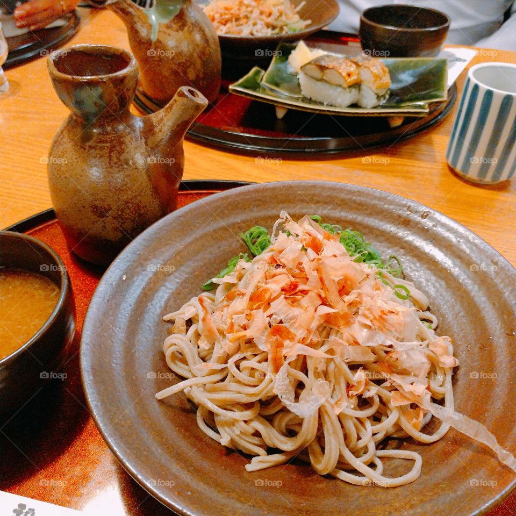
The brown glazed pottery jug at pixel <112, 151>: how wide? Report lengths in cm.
8.6
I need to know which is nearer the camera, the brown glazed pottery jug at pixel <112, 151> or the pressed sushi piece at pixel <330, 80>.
brown glazed pottery jug
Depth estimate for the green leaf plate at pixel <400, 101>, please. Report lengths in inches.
25.4
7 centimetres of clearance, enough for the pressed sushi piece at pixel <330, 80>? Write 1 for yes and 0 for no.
1
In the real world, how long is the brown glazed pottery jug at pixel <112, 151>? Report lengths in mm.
139
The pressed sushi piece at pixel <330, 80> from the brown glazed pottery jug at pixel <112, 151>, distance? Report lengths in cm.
22.7
